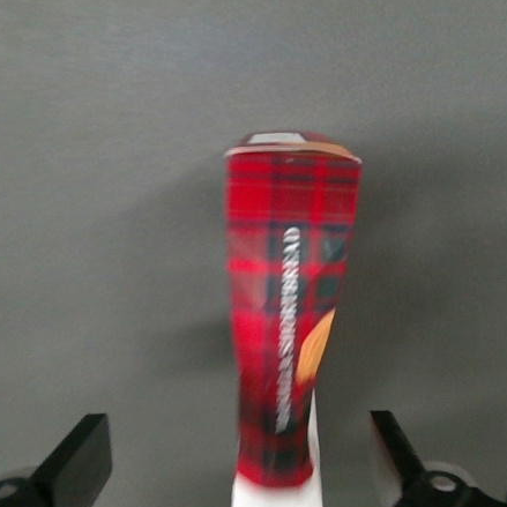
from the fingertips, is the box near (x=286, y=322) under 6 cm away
yep
